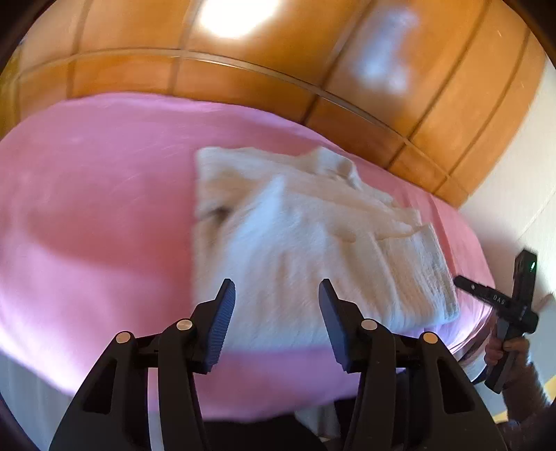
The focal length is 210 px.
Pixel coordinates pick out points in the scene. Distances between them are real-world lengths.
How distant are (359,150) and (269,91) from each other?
0.354 metres

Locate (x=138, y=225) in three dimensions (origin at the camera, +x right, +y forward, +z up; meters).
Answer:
(-0.141, 0.184, 0.005)

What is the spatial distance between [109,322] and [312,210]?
0.256 metres

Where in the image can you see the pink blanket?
(87,215)

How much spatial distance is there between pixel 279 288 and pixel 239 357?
7.1 centimetres

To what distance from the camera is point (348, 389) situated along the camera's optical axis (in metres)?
0.171

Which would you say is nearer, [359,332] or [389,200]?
[359,332]

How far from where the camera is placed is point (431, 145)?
628 mm

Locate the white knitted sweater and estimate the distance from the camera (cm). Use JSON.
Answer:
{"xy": [313, 243], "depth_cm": 23.4}

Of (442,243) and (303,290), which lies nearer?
(303,290)

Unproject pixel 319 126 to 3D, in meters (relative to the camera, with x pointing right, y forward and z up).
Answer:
(0.127, 0.585, 0.316)

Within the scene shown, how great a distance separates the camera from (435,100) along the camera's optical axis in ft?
1.578

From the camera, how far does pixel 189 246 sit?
7.66 inches

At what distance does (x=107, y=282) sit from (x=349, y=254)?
10.28 inches

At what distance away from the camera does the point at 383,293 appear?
223 mm

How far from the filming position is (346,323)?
3.11 inches

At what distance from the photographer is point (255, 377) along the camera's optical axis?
151 millimetres

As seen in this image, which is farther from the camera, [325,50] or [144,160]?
[325,50]

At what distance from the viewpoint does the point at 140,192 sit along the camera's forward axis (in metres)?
0.208
